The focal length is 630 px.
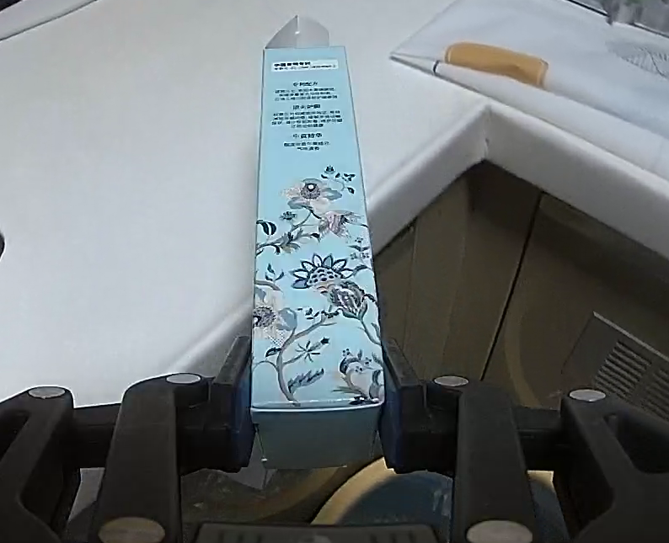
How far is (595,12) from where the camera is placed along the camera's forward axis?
40.0 cm

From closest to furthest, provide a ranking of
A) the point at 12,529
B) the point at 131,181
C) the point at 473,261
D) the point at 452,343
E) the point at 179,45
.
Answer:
1. the point at 12,529
2. the point at 131,181
3. the point at 179,45
4. the point at 473,261
5. the point at 452,343

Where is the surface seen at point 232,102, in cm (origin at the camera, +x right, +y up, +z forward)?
(-6.0, 9.9, 35.9)

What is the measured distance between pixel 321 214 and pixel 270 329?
0.121ft

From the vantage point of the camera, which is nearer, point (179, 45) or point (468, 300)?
point (179, 45)

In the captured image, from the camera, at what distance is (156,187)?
1.036 ft

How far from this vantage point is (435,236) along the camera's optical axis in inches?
16.48

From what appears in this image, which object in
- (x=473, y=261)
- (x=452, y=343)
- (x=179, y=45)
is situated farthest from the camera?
(x=452, y=343)

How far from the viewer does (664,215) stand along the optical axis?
0.995ft

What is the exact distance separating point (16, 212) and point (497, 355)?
0.405m

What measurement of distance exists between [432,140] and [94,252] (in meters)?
0.183

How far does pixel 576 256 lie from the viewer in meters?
0.401

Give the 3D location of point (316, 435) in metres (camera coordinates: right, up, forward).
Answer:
(-0.004, -0.036, 0.134)

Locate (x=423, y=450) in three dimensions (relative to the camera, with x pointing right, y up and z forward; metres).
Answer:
(0.015, -0.031, 0.104)

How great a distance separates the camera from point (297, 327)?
0.460ft

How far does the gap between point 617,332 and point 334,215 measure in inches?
12.99

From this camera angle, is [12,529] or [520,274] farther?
[520,274]

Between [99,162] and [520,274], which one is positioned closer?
[99,162]

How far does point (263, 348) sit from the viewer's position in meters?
0.136

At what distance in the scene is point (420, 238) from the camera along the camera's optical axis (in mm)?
399

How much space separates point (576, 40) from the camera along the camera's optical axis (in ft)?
1.188

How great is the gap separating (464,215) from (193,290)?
234 millimetres

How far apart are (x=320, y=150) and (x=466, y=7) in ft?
0.921
